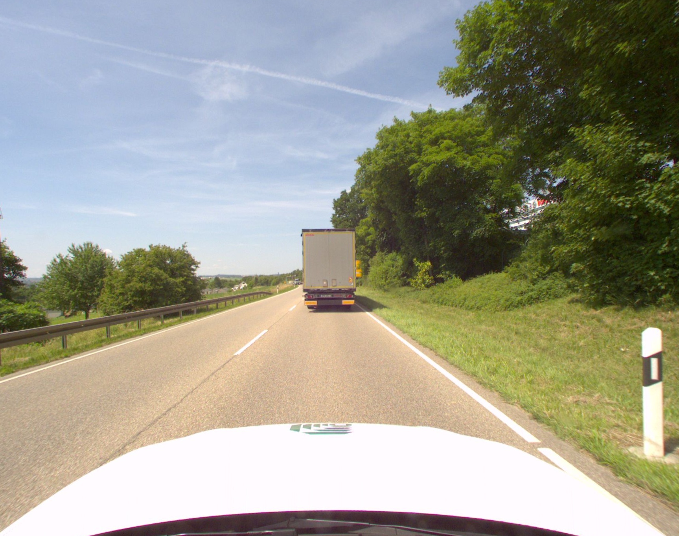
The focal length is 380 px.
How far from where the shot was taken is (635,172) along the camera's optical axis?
1048cm

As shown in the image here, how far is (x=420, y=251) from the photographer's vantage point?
96.8 ft

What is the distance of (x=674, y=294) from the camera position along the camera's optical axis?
1068cm

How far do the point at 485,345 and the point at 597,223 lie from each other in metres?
6.88

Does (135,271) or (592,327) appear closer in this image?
(592,327)

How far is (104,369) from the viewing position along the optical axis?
22.9 ft

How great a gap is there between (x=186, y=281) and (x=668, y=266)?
21851mm

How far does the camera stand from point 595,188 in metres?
11.0

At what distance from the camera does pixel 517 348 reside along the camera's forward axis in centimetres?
857

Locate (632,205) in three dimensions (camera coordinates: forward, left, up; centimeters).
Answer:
(1046, -756, 158)

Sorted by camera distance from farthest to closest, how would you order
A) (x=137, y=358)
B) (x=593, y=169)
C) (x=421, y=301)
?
(x=421, y=301)
(x=593, y=169)
(x=137, y=358)

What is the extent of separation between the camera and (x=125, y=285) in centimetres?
1935

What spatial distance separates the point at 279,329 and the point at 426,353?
556 cm

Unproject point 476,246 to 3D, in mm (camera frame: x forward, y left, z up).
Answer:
(27584, -9556, 1482)

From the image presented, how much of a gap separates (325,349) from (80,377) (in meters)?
4.74

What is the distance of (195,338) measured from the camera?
10.7m

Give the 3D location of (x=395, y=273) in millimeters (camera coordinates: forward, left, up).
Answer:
(35422, -5042, -530)

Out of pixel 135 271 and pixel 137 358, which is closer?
pixel 137 358

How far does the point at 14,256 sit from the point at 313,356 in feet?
97.7

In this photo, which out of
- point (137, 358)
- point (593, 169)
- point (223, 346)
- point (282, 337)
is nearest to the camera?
point (137, 358)

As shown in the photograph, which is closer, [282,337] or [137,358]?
[137,358]

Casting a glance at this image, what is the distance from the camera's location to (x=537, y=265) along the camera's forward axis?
53.4 feet

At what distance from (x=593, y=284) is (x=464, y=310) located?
223 inches
